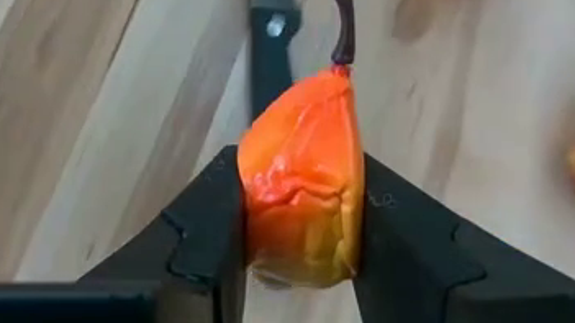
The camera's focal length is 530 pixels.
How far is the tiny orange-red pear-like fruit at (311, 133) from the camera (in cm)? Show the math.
Real span ≈ 1.9 cm
Opposite edges: (246, 133), (357, 133)
Span in pixels = 357 - 246 = 111 px
Depth = focal length × real span / span in pixels = 530 × 1.9 / 111 = 9.1 cm
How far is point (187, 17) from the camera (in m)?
0.214
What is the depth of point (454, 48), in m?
0.232
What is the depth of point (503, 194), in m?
0.219
